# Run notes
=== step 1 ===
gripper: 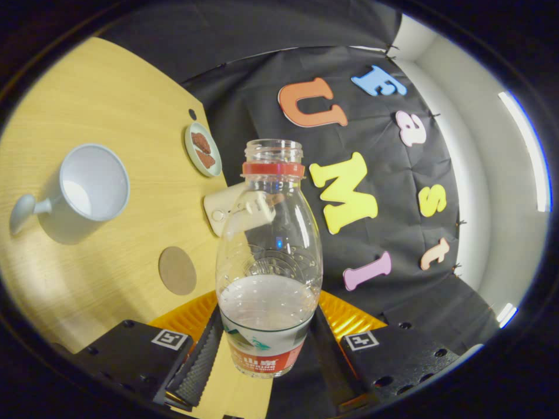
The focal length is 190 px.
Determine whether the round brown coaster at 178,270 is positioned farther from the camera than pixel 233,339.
Yes
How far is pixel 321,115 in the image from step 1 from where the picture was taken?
79.6 centimetres
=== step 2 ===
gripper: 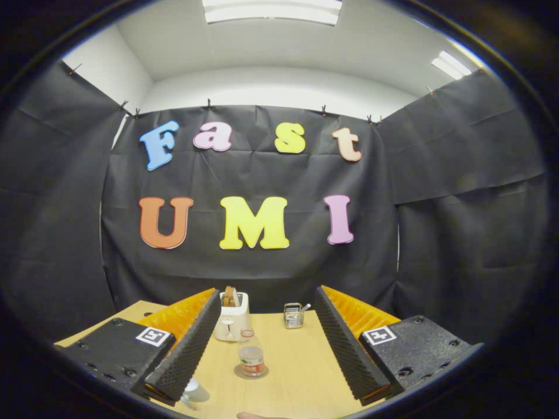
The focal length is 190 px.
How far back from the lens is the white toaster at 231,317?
51.2 centimetres
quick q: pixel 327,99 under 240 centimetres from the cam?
Yes
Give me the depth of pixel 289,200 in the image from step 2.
102.3 centimetres
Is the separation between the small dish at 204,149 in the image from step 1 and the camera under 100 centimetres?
Yes
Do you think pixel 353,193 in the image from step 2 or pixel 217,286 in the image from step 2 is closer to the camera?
Pixel 217,286 in the image from step 2
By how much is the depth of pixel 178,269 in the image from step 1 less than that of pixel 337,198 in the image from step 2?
76.6 centimetres
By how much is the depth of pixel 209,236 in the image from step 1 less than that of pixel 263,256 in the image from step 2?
47.4 centimetres
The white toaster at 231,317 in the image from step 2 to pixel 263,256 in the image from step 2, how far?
43.8 centimetres
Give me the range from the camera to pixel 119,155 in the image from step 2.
88.3 centimetres
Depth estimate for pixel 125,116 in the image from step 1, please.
25.8 centimetres
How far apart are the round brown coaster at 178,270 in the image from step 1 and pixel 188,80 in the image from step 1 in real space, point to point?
102.9 centimetres
